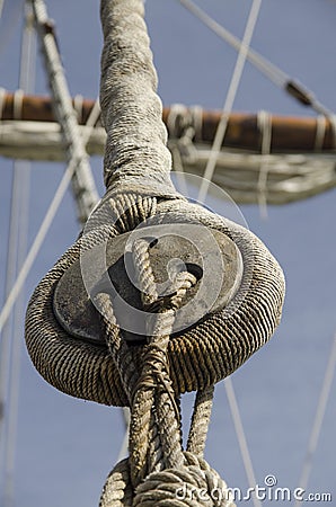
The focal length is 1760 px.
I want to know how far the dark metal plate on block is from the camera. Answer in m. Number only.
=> 1.85
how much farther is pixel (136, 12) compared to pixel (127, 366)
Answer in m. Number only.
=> 0.60
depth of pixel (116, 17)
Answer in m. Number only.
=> 2.37
